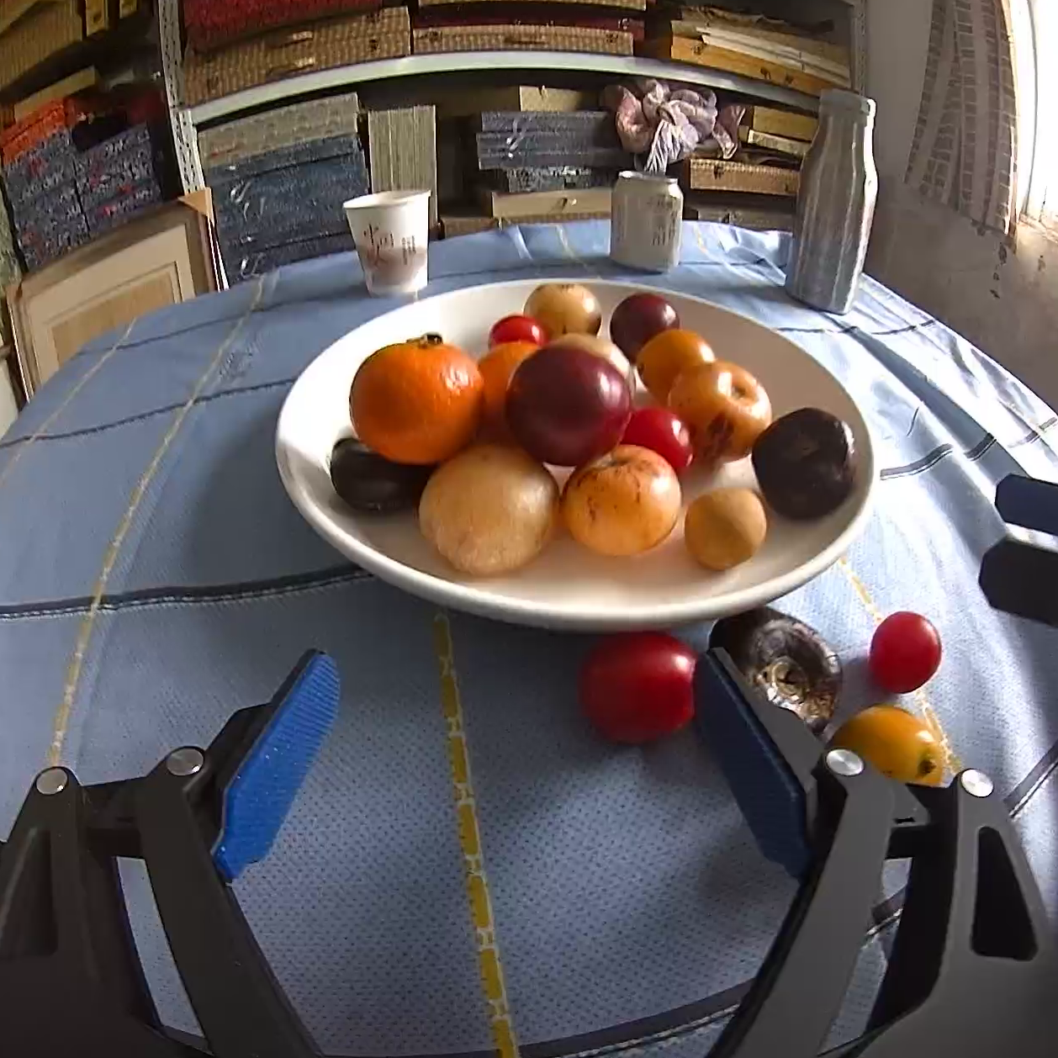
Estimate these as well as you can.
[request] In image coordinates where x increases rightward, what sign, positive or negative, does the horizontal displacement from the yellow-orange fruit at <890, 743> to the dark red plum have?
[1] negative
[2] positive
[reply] 1
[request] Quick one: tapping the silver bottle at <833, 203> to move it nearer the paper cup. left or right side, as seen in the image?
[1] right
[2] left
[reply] 1
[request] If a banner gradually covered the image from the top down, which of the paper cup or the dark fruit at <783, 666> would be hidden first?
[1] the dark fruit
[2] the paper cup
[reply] 2
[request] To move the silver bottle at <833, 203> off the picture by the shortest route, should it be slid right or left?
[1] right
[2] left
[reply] 1
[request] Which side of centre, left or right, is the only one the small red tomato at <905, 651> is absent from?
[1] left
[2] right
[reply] 1
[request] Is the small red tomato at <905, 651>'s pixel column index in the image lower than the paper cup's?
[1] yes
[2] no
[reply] 2
